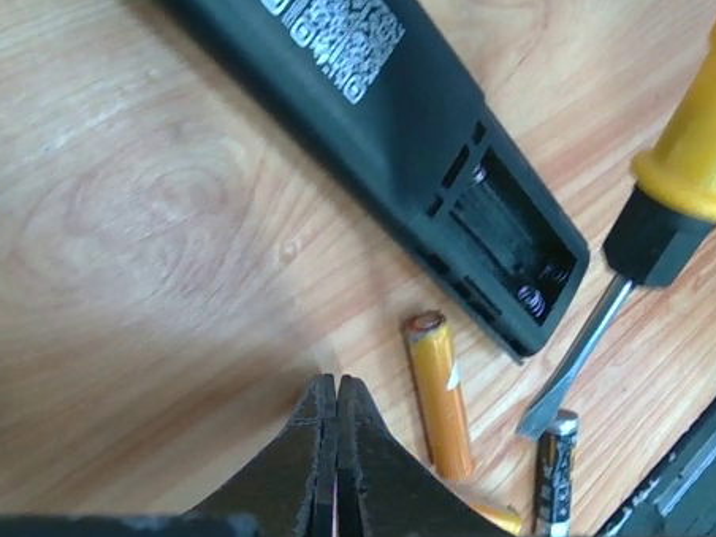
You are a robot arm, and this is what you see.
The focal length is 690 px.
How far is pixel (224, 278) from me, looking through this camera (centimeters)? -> approx. 13.5 centimeters
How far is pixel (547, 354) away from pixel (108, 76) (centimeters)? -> approx. 14.0 centimeters
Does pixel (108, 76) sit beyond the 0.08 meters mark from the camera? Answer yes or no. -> yes
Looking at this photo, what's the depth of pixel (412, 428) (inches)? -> approx. 6.7 inches
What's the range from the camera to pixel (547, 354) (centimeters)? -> approx. 20.0 centimeters
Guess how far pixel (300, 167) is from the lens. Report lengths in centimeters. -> approx. 14.2 centimeters
